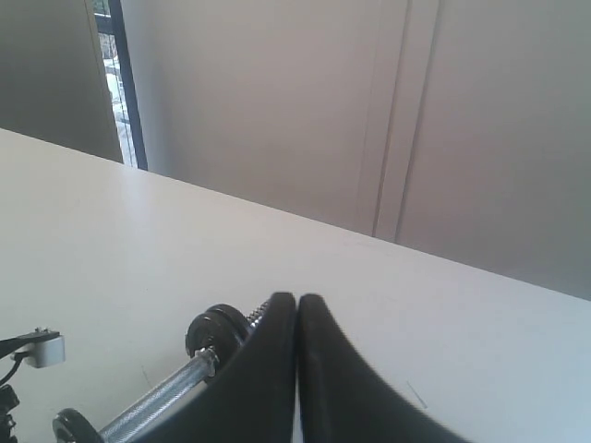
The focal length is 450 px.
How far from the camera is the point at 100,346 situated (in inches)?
21.85

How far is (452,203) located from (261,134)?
1.699ft

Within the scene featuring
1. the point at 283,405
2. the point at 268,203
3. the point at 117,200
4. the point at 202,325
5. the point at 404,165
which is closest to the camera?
the point at 283,405

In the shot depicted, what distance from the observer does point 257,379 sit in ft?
0.25

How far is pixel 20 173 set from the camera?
90.6 centimetres

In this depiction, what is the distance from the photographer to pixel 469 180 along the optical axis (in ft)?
3.20

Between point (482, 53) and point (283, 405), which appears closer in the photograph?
point (283, 405)

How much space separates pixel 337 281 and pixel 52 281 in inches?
15.94

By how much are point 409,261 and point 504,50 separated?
1.413 feet

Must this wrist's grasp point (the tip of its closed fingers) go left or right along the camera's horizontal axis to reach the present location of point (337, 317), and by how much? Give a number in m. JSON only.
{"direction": "right", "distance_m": 0.057}

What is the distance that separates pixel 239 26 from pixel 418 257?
2.318ft

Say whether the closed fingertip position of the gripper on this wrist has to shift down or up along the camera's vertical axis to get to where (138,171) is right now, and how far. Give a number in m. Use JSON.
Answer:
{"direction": "up", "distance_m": 0.092}

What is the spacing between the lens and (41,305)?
0.61m

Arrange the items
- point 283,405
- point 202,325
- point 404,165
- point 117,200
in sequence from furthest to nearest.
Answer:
point 404,165
point 117,200
point 202,325
point 283,405

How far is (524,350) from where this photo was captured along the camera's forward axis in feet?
1.86

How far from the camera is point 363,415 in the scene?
6.6 centimetres

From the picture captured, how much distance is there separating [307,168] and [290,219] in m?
0.42

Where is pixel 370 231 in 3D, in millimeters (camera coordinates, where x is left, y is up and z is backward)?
(-198, -79, -1184)

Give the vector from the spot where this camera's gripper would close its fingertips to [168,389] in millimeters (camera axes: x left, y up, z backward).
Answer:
(113, -138, -292)

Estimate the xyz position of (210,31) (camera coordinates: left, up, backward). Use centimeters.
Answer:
(21.1, 42.2, -114.1)

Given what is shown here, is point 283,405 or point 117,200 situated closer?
point 283,405

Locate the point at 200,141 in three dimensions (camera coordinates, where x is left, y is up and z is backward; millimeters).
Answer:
(280, 177, -1359)

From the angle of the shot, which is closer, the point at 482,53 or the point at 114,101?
the point at 482,53

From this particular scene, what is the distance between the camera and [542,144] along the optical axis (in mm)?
866

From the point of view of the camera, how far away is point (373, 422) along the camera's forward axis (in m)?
0.06

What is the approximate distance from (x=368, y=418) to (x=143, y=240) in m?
0.71

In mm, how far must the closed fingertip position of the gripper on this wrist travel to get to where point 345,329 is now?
488
